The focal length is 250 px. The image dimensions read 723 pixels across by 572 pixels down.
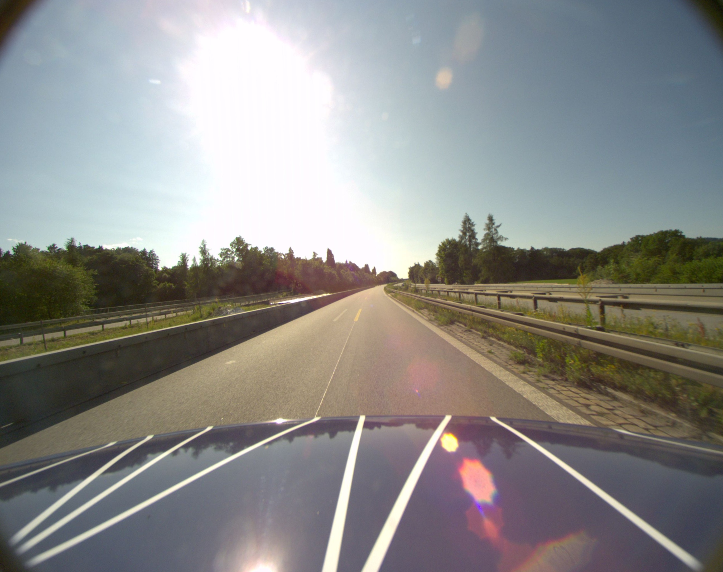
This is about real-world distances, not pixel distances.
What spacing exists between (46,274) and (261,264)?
38.4 m

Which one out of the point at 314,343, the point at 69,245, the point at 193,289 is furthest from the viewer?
the point at 193,289

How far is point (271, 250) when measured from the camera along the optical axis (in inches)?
2894

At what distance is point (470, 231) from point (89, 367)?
55572 millimetres

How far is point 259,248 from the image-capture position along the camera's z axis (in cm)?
6496

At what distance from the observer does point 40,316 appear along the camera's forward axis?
83.3 ft

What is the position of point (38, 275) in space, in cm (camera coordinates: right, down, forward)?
(-2949, -123, 2307)

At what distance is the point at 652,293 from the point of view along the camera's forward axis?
421 inches

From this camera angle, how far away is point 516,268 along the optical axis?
44.7 meters

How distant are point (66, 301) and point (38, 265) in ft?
13.7

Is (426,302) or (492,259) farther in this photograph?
(492,259)

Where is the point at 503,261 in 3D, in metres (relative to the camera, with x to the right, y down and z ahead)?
(23.15, -4.59, 41.80)

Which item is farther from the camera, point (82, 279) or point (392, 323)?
point (82, 279)

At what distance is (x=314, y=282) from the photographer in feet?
206

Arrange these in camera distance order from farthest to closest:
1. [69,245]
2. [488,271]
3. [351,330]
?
[488,271], [69,245], [351,330]

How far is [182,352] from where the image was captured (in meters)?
5.58

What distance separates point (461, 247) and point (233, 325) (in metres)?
52.3

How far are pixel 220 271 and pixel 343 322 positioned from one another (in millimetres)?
51124

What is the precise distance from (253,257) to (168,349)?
201 feet

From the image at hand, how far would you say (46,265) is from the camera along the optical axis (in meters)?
23.6

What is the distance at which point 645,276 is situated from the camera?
17601 mm

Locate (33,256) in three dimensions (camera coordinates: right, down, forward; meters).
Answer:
(-30.56, -3.01, 23.55)

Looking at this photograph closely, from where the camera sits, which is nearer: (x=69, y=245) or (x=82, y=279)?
(x=82, y=279)
